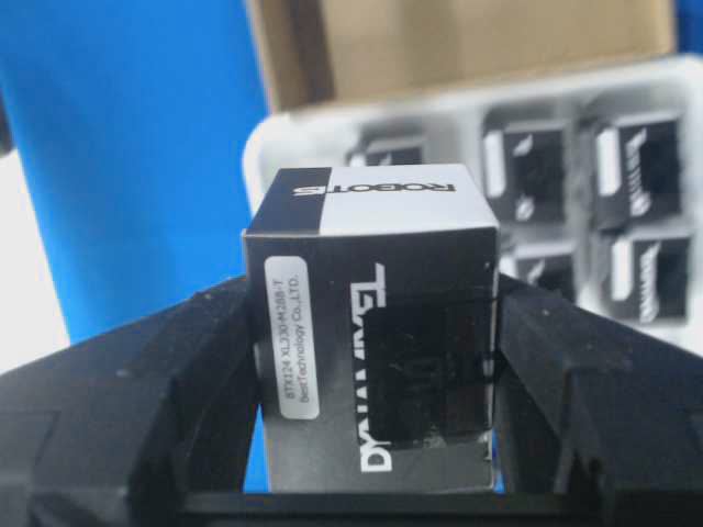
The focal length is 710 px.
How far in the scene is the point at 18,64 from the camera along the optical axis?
19.74 inches

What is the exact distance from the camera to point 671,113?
40.7 cm

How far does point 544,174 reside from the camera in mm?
418

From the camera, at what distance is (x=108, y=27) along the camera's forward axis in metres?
0.49

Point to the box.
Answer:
[374, 351]

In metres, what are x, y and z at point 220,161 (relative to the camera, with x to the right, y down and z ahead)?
(-0.087, -0.075, 0.499)

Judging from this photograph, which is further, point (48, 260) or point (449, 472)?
point (48, 260)

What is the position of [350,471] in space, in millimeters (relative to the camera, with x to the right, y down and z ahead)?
(1, 39, 142)

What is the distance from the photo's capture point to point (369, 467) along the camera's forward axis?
0.14 metres

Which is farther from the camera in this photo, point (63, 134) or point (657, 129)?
point (63, 134)

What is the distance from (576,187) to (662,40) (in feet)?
0.31

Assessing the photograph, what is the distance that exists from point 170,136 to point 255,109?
6.4cm

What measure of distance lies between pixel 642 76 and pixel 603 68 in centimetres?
2.5

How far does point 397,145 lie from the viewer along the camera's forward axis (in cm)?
42.6

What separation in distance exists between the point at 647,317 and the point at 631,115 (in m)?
0.12

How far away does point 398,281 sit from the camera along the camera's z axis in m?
0.12

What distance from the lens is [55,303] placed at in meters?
0.55

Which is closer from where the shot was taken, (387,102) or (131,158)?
(387,102)
